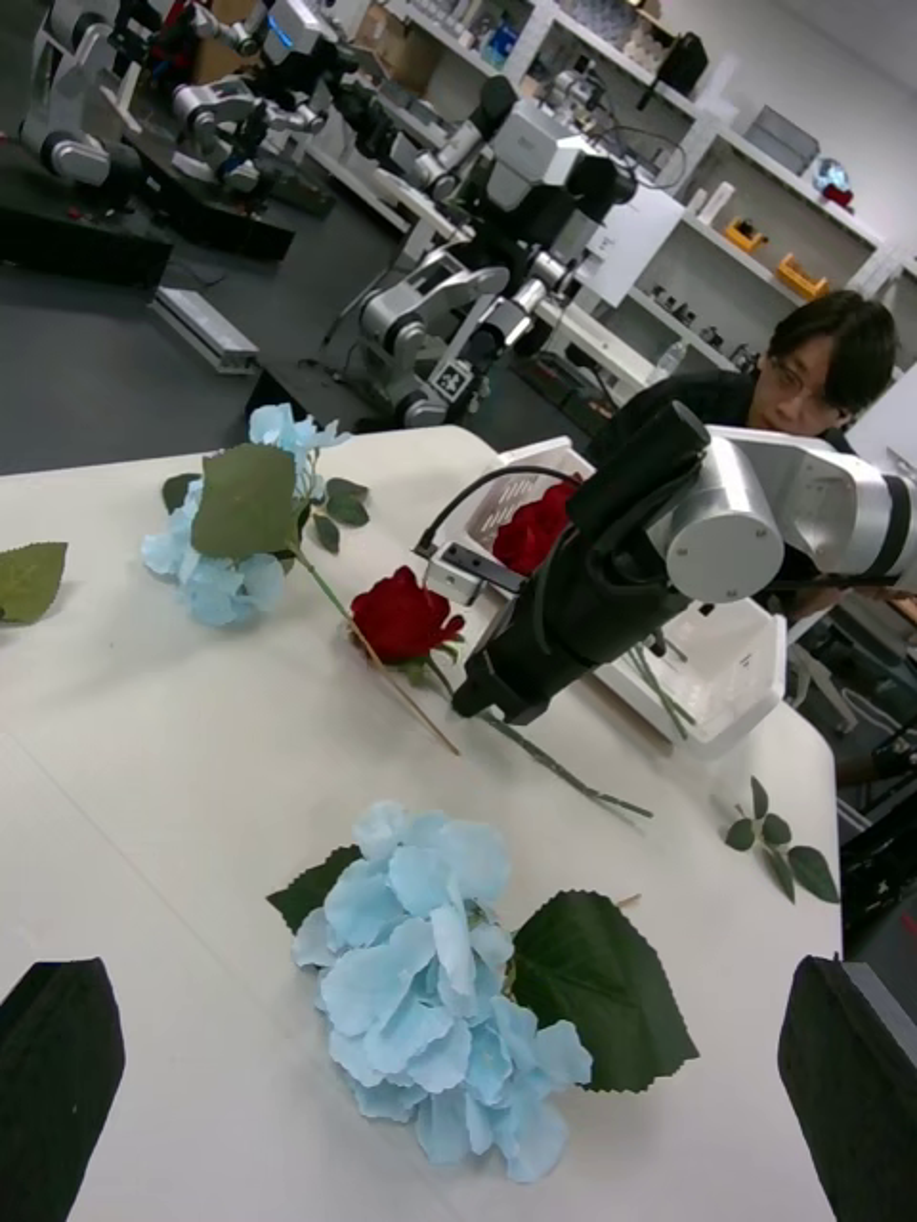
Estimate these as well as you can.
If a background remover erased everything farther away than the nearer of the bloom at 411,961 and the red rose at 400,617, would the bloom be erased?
no
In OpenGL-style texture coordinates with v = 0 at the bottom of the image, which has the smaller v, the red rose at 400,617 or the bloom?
the bloom
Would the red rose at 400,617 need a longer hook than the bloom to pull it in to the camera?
yes
